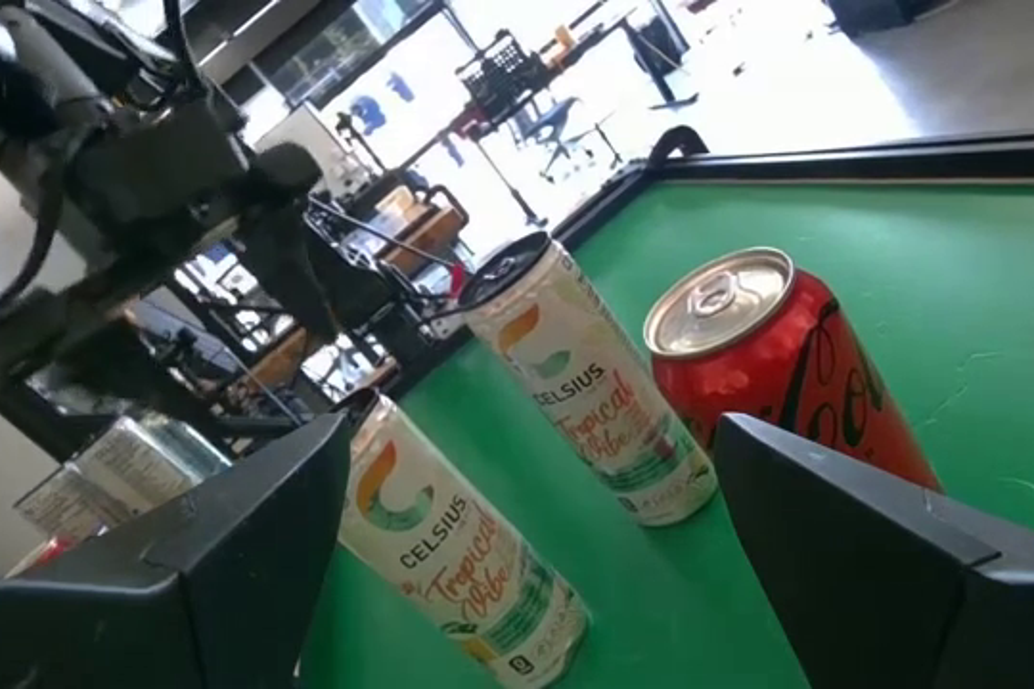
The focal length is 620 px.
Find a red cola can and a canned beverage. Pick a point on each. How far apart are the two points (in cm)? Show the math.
Red cola can: at (757, 353), depth ≈ 19.1 cm
Canned beverage: at (426, 533), depth ≈ 24.9 cm
Difference in the image plane ≈ 13.0 cm
Depth difference = 24.9 − 19.1 = 5.8 cm
Straight-line distance = √(difference in the image plane² + depth difference²) = √(13.0² + 5.8²) = 14.2 cm
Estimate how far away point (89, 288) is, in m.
0.26
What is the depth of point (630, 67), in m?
3.64
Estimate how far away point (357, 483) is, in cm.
23.4
